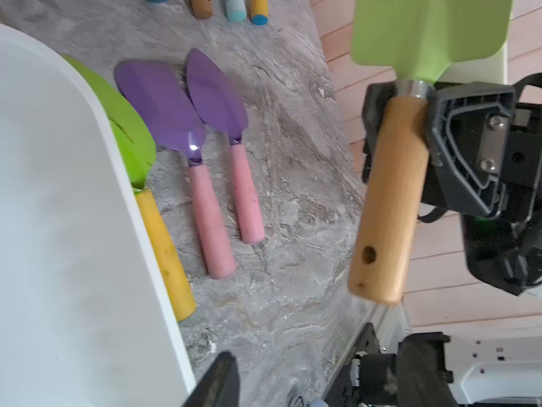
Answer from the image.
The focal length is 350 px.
**Question:** If the image is revealed gradually from the bottom up, which of the pink handle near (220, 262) or the shovel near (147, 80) appears first?
**Answer:** the pink handle

**Question:** Suppose the shovel gets nudged to the right in the picture; would it end up more centred?
**Answer:** yes

**Question:** Would the shovel mostly fit inside a crop of the image's left half?
**Answer:** yes

